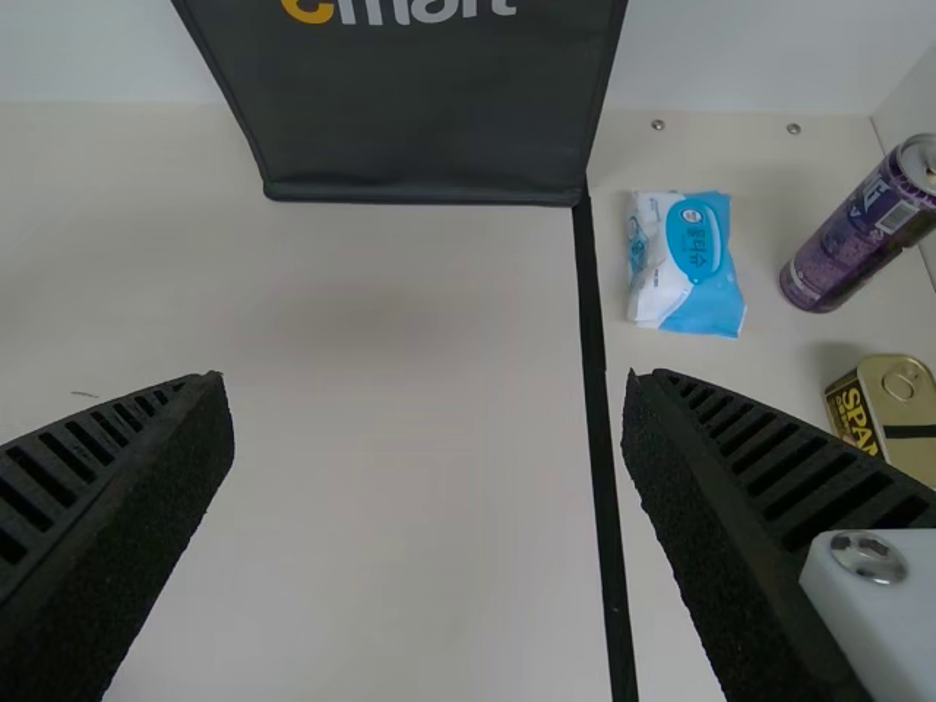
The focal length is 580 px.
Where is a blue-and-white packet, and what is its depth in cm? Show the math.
Pixel: (689, 265)
Endpoints: (685, 193), (685, 332)
Apparent size = 332 - 193 = 139 px
True size: about 11.8 cm
Distance from the camera = focal length * true size / apparent size = 580 * 11.8 / 139 = 49.2 cm
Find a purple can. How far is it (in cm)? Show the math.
Pixel: (860, 236)
Endpoints: (844, 201), (900, 253)
Apparent size = sqrt((900 - 844)^2 + (253 - 201)^2) = 76 px
True size: about 5.3 cm
Distance from the camera = focal length * true size / apparent size = 580 * 5.3 / 76 = 40.4 cm
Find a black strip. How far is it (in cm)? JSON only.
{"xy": [600, 439], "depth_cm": 44.7}
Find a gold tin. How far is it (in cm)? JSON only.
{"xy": [895, 410], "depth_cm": 41.3}
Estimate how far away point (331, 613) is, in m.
0.391
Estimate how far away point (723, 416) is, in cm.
9.4
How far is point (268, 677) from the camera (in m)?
0.375
